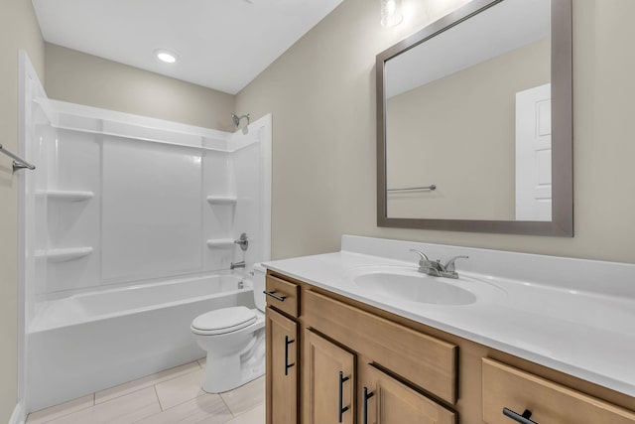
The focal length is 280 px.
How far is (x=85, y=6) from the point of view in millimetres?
1795

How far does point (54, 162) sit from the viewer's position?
7.31 feet

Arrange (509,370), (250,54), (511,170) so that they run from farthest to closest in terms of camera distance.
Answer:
(250,54) > (511,170) > (509,370)

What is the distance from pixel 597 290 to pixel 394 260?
709 millimetres

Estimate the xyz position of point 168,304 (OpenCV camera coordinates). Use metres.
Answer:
(-1.12, 0.69, 2.08)

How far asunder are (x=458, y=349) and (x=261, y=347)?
5.67 ft

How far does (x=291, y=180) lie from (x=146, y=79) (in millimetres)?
1774

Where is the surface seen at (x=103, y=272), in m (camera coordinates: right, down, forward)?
(-1.86, 0.53, 2.40)

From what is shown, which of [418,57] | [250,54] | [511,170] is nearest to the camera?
[511,170]

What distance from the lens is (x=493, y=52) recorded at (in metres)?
1.09

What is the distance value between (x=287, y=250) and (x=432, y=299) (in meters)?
1.32

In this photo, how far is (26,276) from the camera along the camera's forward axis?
1.54 m

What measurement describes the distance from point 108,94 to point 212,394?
2.57 m

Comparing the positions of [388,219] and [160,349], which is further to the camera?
[160,349]

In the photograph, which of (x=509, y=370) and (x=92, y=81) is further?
(x=92, y=81)

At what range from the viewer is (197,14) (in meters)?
1.85

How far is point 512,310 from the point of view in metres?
0.71

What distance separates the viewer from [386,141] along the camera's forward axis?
146 cm

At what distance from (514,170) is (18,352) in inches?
99.8

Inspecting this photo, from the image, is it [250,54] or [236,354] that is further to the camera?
[250,54]

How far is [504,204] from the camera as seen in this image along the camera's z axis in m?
1.06

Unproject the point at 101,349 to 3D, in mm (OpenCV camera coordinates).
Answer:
(-1417, 899, 1817)

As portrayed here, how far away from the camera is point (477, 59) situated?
1.14m
